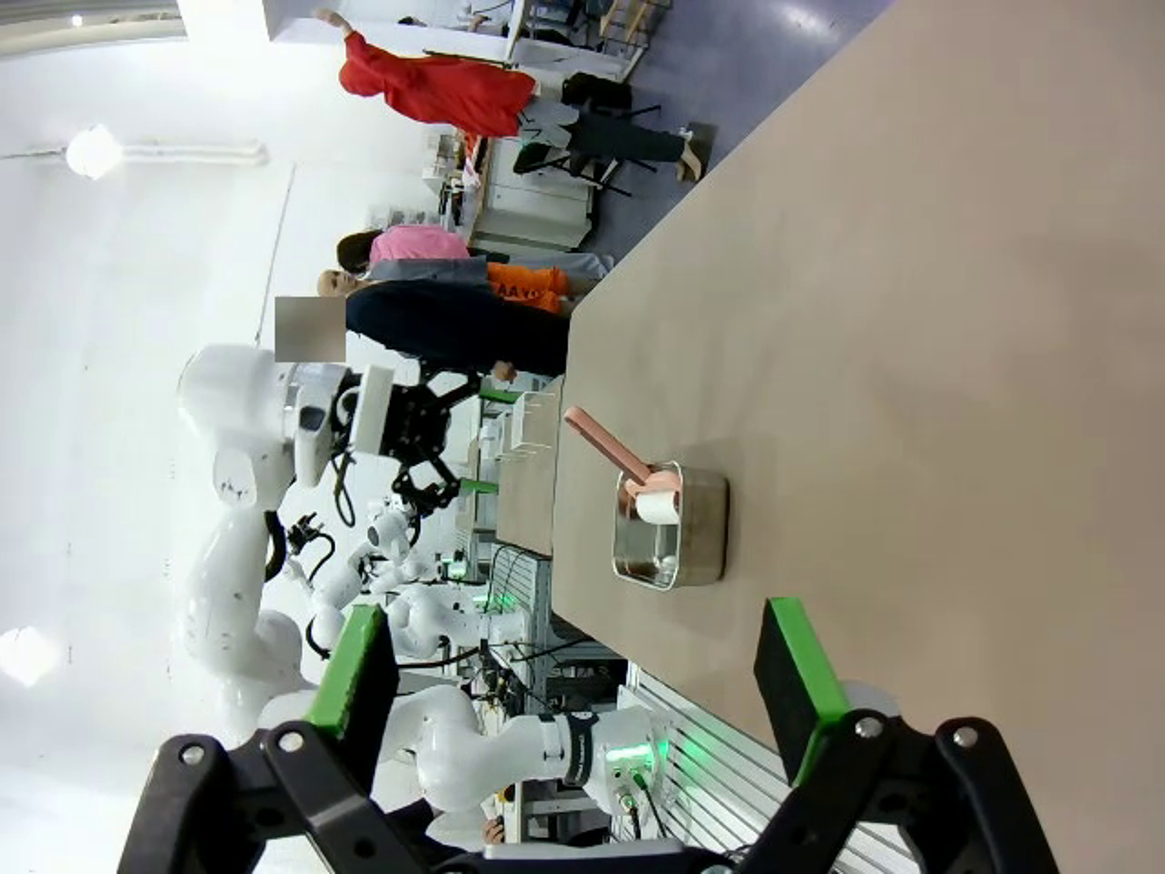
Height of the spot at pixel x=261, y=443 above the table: 17.8 inches.
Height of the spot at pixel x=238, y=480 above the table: 18.7 inches.
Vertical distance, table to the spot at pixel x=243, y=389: 18.6 inches.
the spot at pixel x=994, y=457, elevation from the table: 0.0 inches.
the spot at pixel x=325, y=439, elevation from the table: 15.0 inches.
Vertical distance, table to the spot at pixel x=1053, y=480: 0.0 inches.
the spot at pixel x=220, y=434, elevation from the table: 19.6 inches.
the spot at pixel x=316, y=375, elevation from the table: 15.7 inches.
